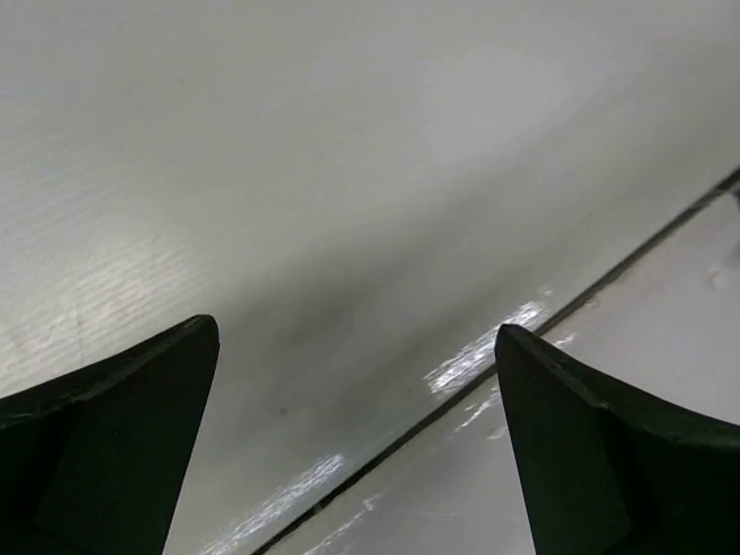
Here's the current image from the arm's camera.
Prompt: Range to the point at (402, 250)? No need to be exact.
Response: 259 millimeters

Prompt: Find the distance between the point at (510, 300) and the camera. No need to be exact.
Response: 275 millimeters

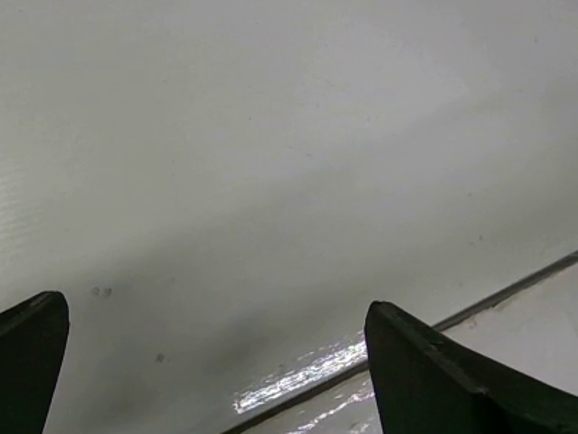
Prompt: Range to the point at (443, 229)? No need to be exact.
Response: 329 millimeters

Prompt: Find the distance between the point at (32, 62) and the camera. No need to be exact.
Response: 234 millimeters

